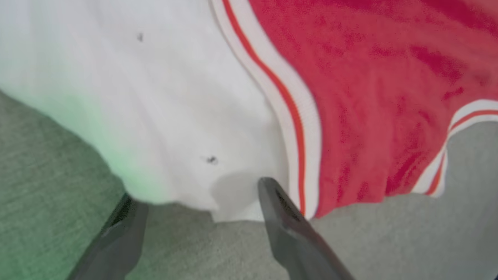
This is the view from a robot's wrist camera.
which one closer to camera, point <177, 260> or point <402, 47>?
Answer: point <177, 260>
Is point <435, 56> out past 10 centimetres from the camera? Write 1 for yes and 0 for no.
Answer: 1
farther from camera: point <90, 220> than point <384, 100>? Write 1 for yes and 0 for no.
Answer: 0
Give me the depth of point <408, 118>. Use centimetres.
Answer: 16.7
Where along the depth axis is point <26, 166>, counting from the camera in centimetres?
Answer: 8.7
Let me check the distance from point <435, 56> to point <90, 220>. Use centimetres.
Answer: 19.9
